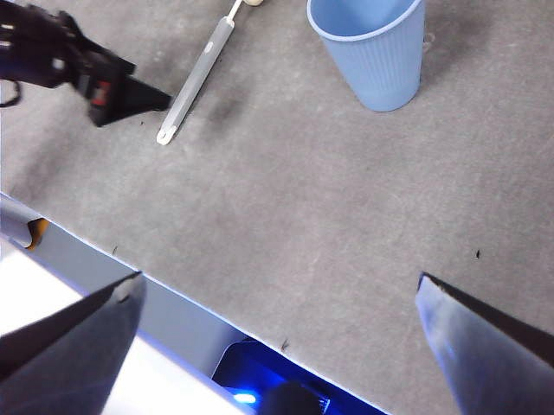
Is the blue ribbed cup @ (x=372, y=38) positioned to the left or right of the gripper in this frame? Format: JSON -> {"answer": "right"}
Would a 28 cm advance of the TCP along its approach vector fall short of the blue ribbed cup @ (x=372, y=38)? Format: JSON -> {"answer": false}
